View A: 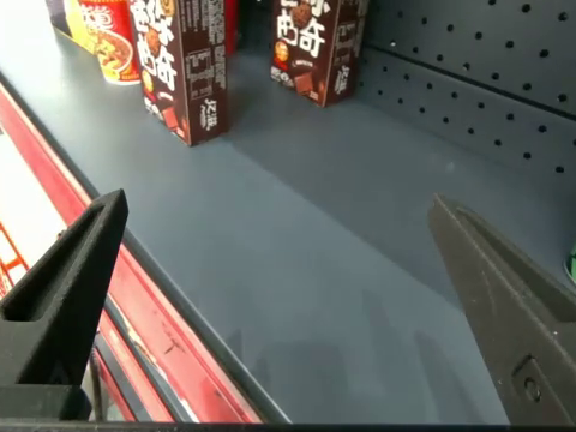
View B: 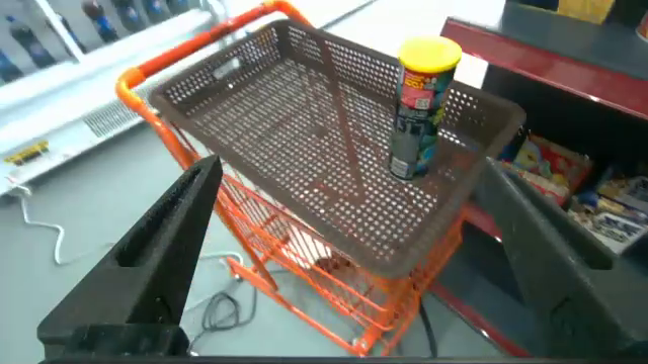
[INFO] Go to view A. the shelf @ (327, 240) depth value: 29.3 cm
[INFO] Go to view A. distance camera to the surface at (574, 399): 7.1 cm
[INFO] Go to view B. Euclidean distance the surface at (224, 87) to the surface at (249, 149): 16.5 cm
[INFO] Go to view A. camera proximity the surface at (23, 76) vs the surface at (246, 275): The surface at (246, 275)
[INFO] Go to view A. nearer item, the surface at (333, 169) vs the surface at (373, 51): The surface at (333, 169)
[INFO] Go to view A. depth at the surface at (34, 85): 43.1 cm
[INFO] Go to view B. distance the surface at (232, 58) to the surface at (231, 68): 1.9 cm
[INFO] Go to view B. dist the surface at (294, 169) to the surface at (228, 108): 19.8 cm
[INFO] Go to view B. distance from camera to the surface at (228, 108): 63.6 cm
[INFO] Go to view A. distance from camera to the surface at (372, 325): 24.7 cm
